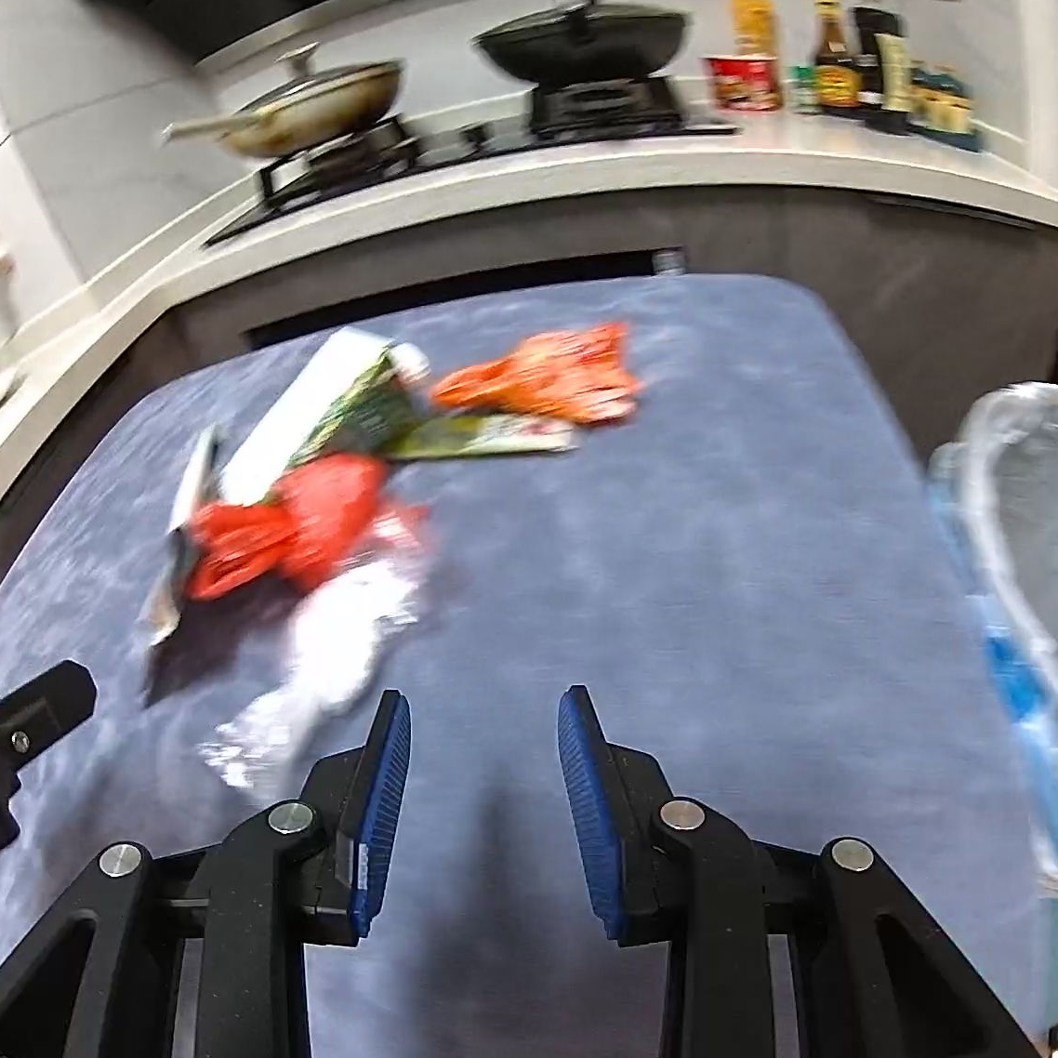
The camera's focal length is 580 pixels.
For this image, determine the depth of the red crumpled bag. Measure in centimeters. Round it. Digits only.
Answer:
24
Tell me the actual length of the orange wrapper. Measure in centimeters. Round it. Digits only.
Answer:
11
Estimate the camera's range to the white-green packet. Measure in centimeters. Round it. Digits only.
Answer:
26
